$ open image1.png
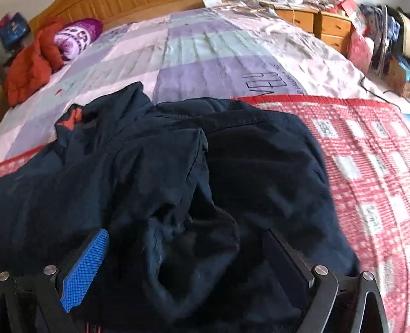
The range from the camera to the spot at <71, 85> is 61.7 centimetres.
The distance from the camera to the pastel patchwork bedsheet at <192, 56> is 50.5 centimetres.
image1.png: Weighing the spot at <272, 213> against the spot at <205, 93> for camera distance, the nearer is the spot at <272, 213>.
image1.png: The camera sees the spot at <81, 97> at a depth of 49.8 centimetres.
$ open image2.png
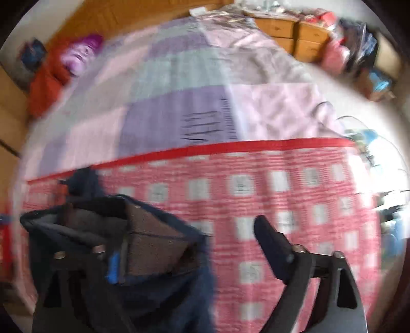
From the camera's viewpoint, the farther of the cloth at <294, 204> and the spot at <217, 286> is the cloth at <294, 204>.
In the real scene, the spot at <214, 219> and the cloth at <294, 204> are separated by 15.1 centimetres, point to point.
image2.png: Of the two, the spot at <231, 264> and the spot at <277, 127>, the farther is the spot at <277, 127>.
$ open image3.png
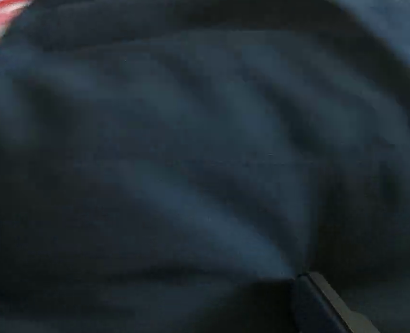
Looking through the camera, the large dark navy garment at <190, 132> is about 12.1 centimetres away.
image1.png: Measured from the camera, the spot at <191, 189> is 12.9 centimetres away.
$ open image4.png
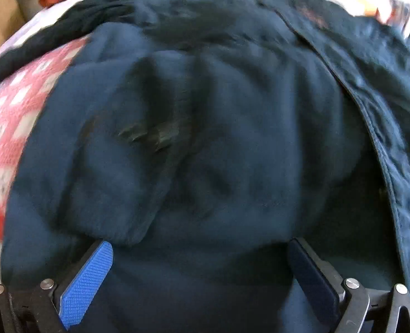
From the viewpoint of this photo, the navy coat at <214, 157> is 10.2 centimetres away.
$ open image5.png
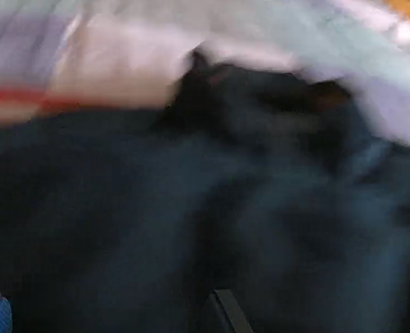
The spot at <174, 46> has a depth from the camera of 38.1 centimetres.
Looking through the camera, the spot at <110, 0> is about 42.6 centimetres away.
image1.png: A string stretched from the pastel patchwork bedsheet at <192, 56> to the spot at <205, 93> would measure 23.2 centimetres.
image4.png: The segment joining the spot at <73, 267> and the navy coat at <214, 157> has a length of 9.8 centimetres.
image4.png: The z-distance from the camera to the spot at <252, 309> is 7.6 centimetres.
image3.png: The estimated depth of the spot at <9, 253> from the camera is 9.7 centimetres.
